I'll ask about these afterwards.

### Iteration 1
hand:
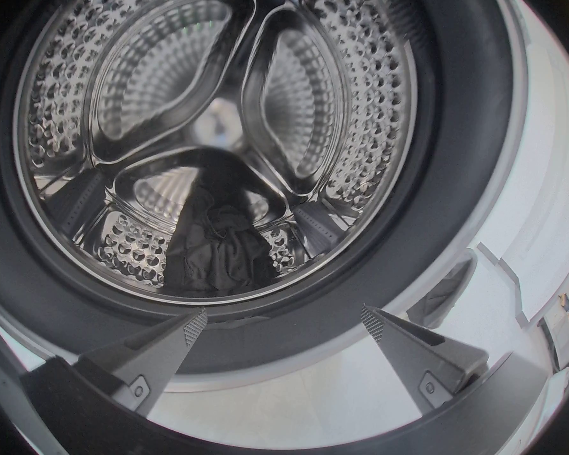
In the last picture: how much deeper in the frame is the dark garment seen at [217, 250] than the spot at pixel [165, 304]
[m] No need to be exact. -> 0.13

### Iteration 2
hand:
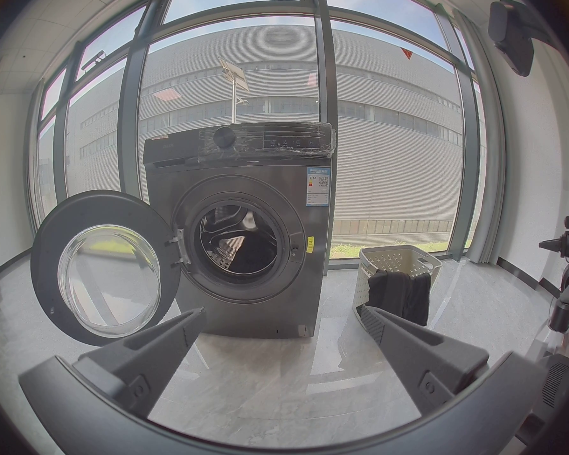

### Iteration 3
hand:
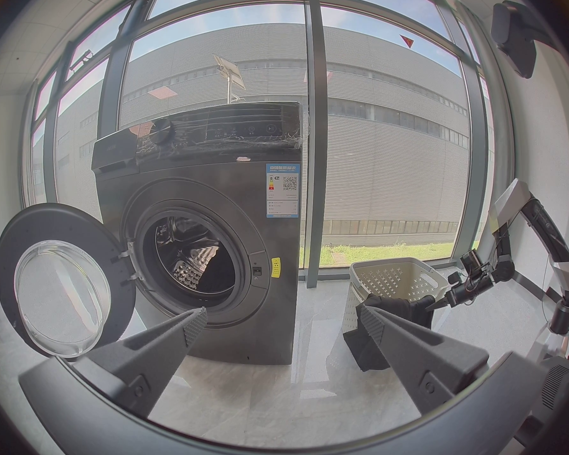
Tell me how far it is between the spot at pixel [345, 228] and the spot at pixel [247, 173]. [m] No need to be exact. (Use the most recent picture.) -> 0.87
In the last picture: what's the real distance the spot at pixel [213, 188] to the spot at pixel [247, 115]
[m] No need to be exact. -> 0.16
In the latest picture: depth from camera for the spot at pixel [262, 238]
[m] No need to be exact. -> 0.36
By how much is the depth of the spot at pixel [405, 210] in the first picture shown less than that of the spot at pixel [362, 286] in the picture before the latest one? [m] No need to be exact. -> 0.59
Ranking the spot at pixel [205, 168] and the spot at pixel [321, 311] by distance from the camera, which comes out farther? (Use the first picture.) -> spot at pixel [205, 168]
